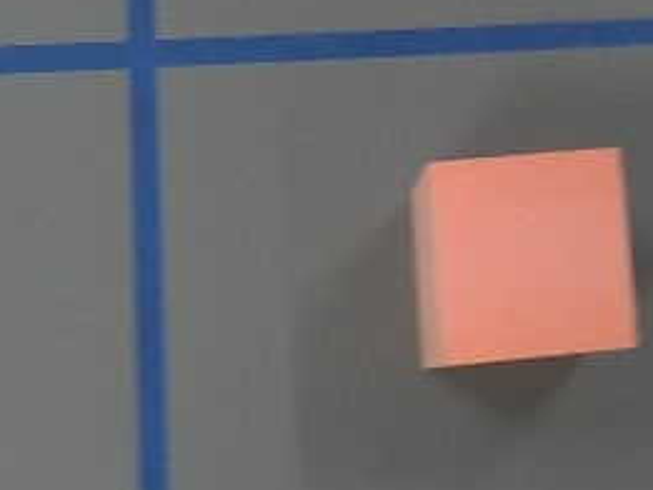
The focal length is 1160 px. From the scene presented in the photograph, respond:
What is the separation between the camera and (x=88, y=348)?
394mm

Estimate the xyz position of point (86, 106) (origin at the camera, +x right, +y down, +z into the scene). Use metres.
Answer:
(-0.082, -0.047, 0.401)

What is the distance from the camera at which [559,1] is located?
411mm

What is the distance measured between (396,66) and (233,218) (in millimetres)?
78

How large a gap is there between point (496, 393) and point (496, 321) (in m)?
0.07

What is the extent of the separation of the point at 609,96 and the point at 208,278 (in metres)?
0.15

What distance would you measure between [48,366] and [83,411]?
19 millimetres

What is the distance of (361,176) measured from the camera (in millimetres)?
402

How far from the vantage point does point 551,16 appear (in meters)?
0.41

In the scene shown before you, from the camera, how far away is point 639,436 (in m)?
0.40

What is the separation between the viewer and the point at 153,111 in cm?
40.2

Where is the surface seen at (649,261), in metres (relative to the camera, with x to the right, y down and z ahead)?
(0.114, 0.006, 0.403)

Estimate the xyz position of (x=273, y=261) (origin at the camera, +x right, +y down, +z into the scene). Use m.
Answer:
(-0.018, 0.006, 0.398)

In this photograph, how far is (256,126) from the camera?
403 mm

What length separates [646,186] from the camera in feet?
1.33

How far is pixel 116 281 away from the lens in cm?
39.6

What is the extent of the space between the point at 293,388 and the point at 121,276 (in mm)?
69

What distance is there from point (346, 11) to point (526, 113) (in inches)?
2.88
